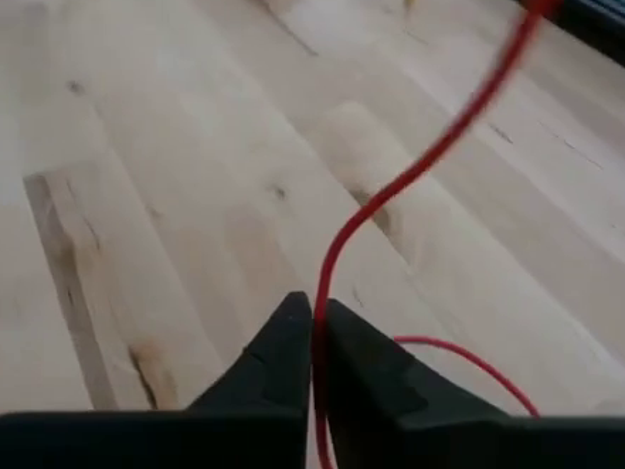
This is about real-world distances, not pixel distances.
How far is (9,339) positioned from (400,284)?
14.9 centimetres

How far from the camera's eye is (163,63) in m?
0.263

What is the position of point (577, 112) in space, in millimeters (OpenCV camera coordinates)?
(152, -70, 279)

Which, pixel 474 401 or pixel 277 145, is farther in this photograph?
pixel 277 145

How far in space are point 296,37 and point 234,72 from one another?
0.057 metres

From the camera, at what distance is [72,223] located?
0.187 metres

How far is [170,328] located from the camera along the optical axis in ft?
0.541

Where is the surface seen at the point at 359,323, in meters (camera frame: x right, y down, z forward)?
(0.009, 0.017, 0.091)

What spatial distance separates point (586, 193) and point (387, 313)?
12.9 cm

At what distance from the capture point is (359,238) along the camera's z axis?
20.2 centimetres

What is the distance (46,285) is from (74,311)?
17mm

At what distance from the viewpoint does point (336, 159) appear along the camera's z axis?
0.230 meters

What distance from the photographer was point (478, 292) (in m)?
0.193

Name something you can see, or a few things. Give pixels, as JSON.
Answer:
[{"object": "red cord", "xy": [411, 177]}]

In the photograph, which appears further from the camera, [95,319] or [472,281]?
[472,281]

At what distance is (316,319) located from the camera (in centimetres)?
9.5

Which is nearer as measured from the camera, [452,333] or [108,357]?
[108,357]

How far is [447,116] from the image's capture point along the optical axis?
0.262 meters
